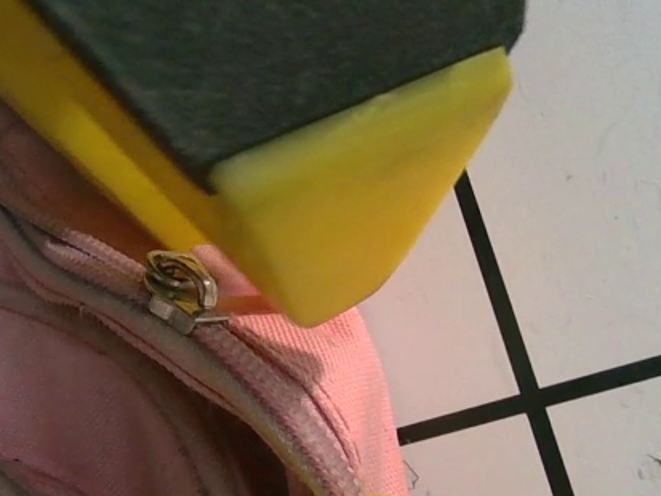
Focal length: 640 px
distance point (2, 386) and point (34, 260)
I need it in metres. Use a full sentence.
A string stretched from point (2, 386) to point (34, 260) would measure 0.039 m.

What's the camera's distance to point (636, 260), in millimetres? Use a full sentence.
The distance between the lens and point (636, 260) is 130 mm.

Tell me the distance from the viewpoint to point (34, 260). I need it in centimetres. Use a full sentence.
Looking through the camera, point (34, 260) is about 9.7 cm away.

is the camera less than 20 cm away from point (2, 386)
yes

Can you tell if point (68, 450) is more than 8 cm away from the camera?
yes

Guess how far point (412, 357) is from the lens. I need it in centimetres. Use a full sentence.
The camera is separated from point (412, 357) by 14.0 cm.

